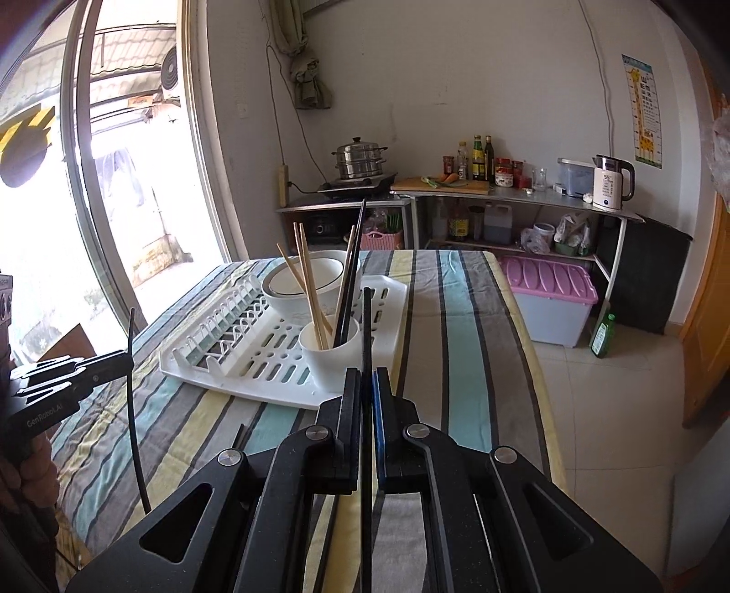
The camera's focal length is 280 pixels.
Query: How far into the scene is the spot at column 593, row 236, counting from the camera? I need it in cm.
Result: 110.3cm from the camera.
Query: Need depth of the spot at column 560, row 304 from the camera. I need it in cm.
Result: The camera is 103.9cm from the spot at column 560, row 304.
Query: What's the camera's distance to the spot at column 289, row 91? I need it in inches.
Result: The depth is 49.8in.
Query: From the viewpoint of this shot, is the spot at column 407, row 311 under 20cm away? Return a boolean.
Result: false
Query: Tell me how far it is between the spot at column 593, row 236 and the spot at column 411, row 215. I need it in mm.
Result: Estimated: 1039mm.
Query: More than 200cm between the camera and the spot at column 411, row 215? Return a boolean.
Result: false
